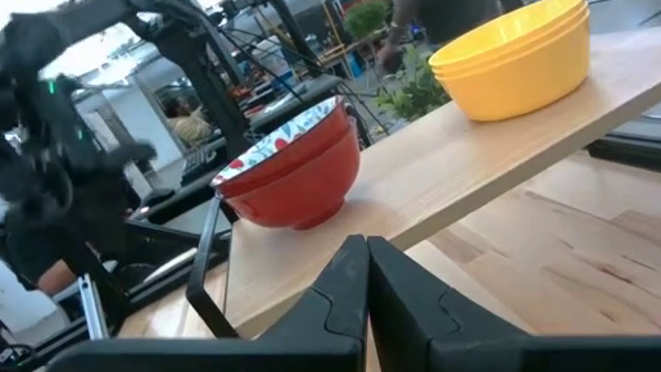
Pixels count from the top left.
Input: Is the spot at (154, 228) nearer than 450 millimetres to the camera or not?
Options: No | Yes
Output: No
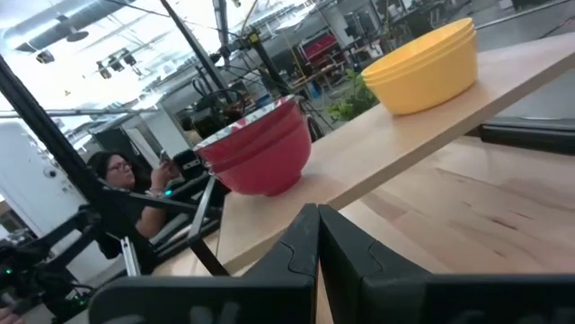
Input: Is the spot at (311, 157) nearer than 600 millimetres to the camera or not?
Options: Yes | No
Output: Yes
